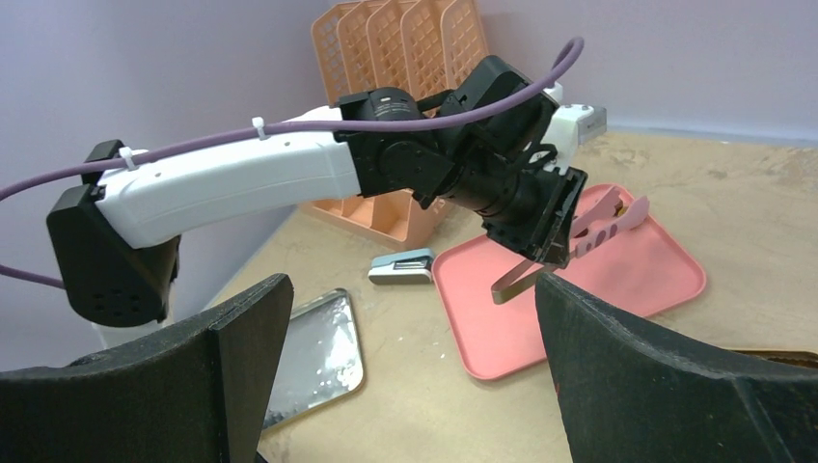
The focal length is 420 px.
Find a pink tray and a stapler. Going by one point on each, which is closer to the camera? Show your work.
Pink tray: at (640, 272), depth ~ 52.2 cm
Stapler: at (404, 267), depth ~ 64.0 cm
Compare the depths: 52.2 < 64.0
Answer: pink tray
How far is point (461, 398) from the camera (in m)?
0.505
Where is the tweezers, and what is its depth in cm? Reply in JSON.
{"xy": [509, 286], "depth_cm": 45.9}
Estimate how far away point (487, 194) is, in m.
0.360
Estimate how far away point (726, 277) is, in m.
0.481
